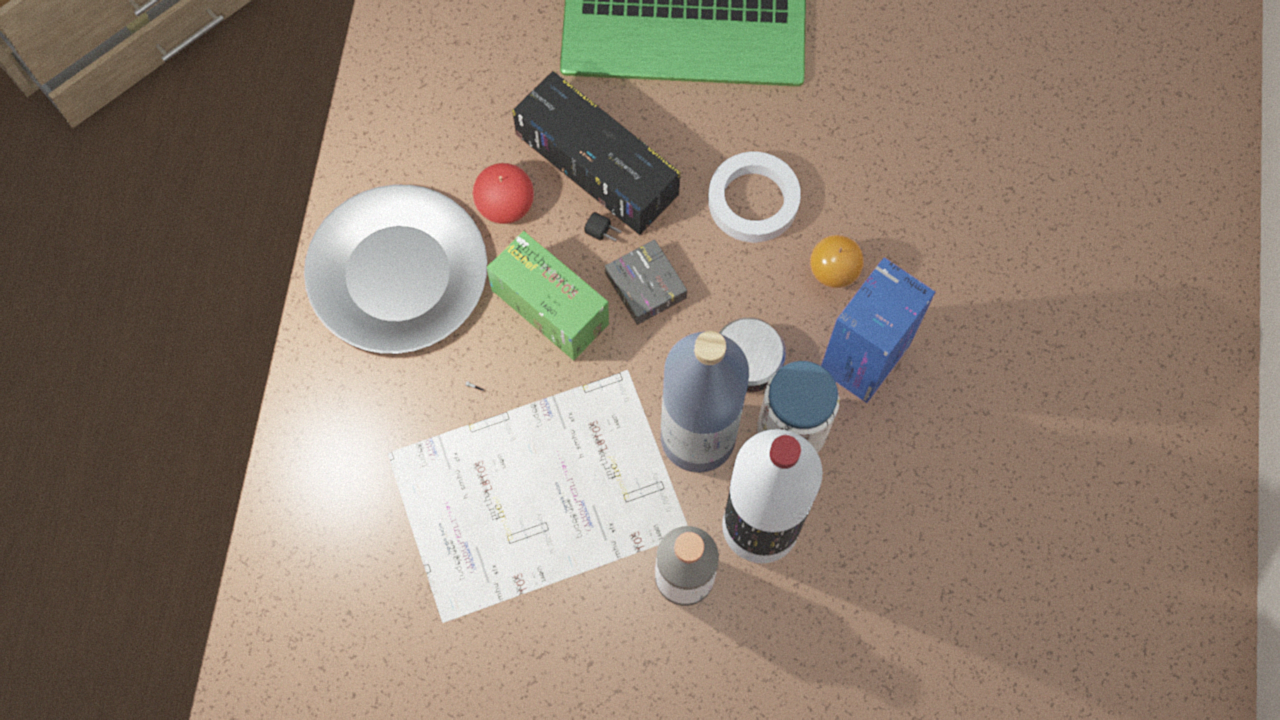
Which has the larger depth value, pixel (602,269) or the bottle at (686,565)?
Pixel (602,269).

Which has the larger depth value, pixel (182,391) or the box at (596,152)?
Pixel (182,391).

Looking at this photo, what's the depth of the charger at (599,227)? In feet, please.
Around 6 ft.

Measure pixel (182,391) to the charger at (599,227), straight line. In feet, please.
Around 4 ft.

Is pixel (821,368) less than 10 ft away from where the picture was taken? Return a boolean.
True

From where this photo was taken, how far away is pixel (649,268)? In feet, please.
Around 6 ft.

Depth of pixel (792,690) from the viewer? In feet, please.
Around 6 ft.

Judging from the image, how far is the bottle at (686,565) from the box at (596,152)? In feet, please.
Around 2 ft.

